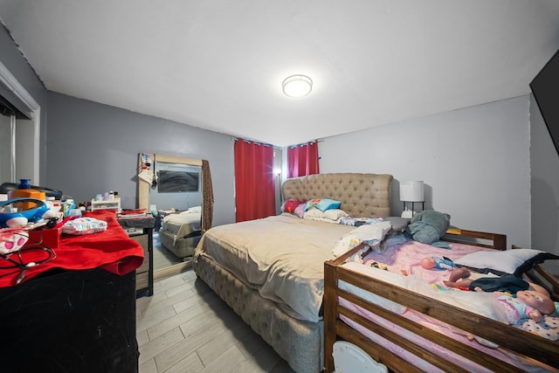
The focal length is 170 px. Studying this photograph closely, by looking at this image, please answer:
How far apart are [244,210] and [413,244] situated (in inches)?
116

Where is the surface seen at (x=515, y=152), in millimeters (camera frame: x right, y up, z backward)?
(2769, 399, -2049)

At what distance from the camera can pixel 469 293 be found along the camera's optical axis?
2.86 ft

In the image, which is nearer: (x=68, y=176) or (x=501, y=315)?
(x=501, y=315)

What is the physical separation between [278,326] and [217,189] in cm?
263

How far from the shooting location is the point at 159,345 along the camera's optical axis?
148 cm

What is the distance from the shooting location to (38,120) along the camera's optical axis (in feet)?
5.80

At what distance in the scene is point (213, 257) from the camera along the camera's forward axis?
2178 millimetres

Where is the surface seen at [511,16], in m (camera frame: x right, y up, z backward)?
(1.47, 1.08, -1.11)

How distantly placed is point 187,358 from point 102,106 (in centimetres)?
305

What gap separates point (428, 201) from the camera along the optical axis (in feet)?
8.57

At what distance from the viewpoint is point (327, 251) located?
159 centimetres

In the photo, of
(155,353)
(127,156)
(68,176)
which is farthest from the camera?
(127,156)

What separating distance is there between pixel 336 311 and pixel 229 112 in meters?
2.54

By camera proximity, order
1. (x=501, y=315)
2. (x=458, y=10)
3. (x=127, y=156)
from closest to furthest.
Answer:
1. (x=501, y=315)
2. (x=458, y=10)
3. (x=127, y=156)

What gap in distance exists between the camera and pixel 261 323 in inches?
57.6

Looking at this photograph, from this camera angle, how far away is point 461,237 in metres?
2.33

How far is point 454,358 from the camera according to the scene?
2.60 feet

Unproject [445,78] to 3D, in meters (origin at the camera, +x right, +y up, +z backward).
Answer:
(1.63, 1.06, -1.71)

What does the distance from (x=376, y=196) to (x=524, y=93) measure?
1917mm

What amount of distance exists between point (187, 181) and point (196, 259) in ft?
4.31

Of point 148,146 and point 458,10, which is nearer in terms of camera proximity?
point 458,10

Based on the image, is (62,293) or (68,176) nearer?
(62,293)
